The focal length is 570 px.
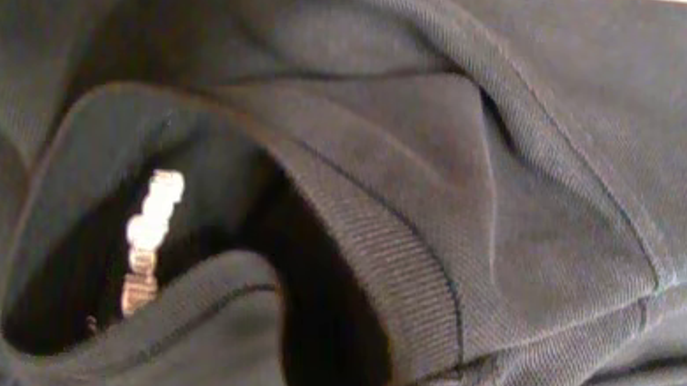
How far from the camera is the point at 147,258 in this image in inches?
5.88

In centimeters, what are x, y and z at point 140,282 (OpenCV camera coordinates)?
(-5.2, 2.3, 15.0)

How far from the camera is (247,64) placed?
14.4 cm

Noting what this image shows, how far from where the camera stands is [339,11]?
14.0 cm

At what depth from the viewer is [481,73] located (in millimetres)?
144

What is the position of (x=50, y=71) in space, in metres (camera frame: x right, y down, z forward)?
(-0.068, -0.028, 0.142)

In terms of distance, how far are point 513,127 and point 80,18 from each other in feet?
0.359

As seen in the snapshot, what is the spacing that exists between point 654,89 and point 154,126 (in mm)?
136

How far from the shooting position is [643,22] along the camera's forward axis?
0.155 metres

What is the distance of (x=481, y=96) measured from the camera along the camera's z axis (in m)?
0.147

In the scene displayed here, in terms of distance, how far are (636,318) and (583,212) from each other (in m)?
0.038

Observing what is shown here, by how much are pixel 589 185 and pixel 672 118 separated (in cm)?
3.4

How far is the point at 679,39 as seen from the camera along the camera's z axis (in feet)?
0.516

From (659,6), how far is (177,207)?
0.462 ft

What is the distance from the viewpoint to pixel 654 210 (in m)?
0.162

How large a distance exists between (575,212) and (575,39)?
0.047 meters

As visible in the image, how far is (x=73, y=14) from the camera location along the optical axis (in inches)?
5.60

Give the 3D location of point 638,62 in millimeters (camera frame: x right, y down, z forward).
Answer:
(83, -37, 157)
